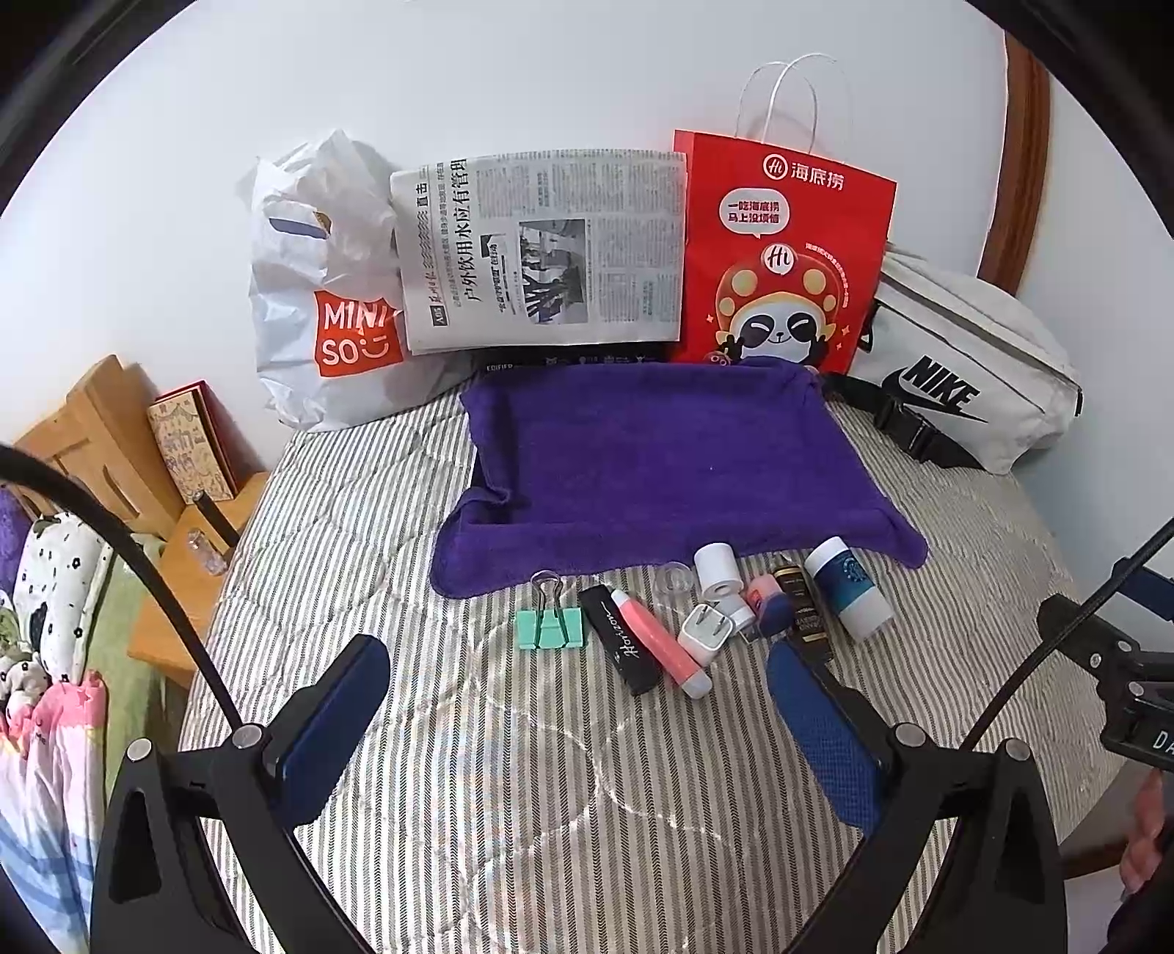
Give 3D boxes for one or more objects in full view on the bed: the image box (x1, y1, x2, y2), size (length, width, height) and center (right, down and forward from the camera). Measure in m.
- pink tube: [611, 590, 712, 699], [0.086, 0.016, 0.017], [0.045, 0.105, 0.266] m
- white and blue bottle: [804, 536, 894, 641], [0.072, 0.030, 0.035], [0.183, 0.081, 0.275] m
- teal binder clip: [514, 570, 583, 649], [0.058, 0.042, 0.016], [-0.025, 0.085, 0.289] m
- purple towel: [431, 360, 927, 597], [0.380, 0.238, 0.038], [0.078, -0.017, 0.375] m

